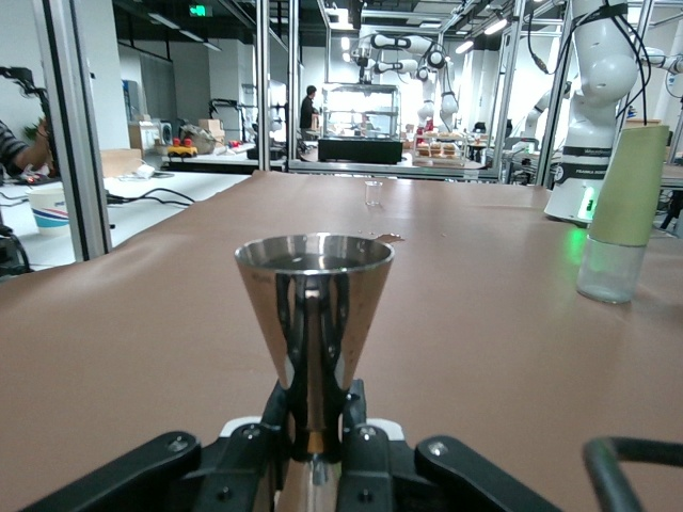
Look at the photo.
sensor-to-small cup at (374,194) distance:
128.6 centimetres.
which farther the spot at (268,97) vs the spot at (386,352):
The spot at (268,97).
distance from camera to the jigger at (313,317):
10.4 centimetres.
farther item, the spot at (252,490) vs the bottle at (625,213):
The bottle at (625,213).
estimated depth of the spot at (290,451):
13.3 centimetres.
